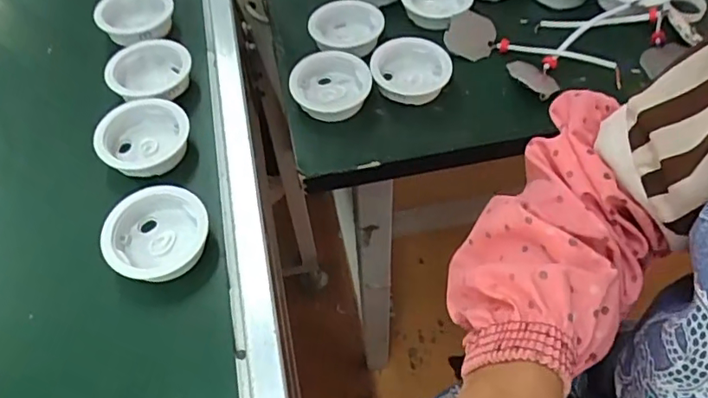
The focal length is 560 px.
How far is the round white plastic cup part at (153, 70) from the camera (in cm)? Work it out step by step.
Opposite edges: (104, 70), (191, 70)
Actual size ≈ 7.6 cm
Size in pixels = 191 - 104 = 87 px
Distance from the camera = focal length · actual size / size in pixels = 560 · 7.6 / 87 = 48.9 cm
